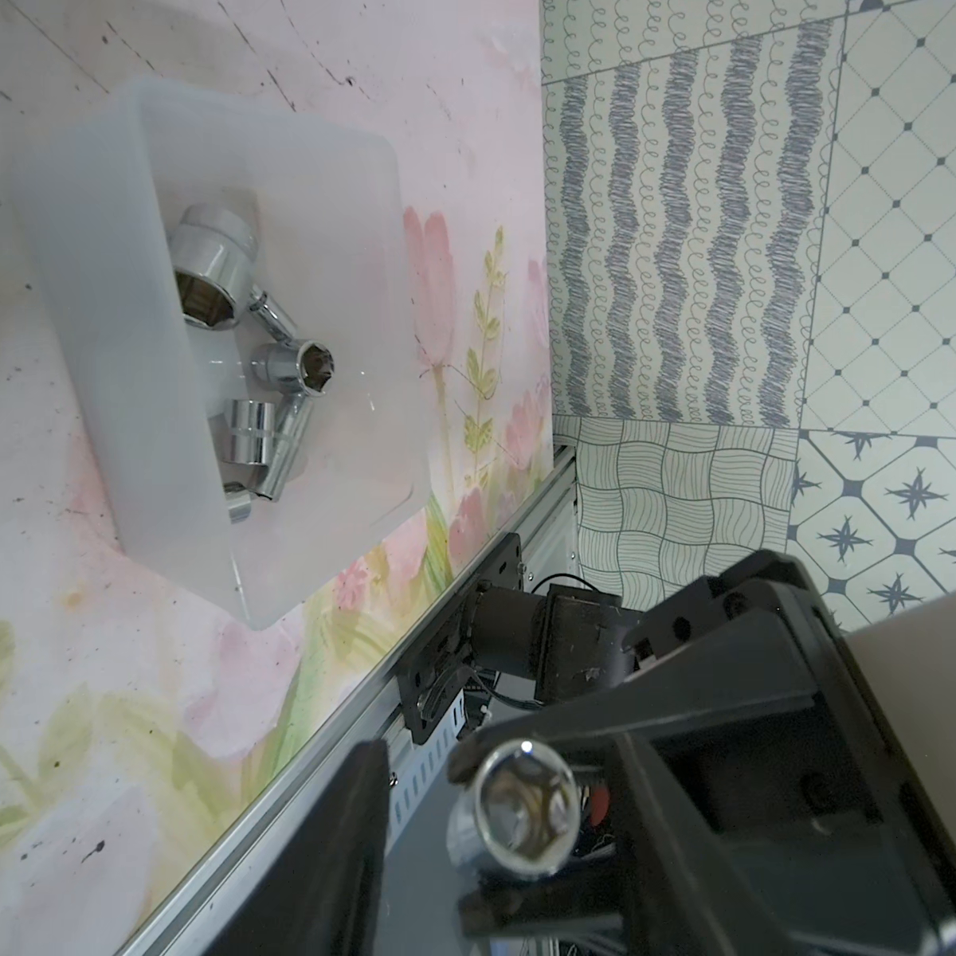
**If I'm the end effector, what's the offset to the socket @ (x=514, y=807) from my fingertips, in m? Format: JSON Positive means right and down and forward.**
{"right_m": 0.003, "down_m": 0.002, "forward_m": -0.005}

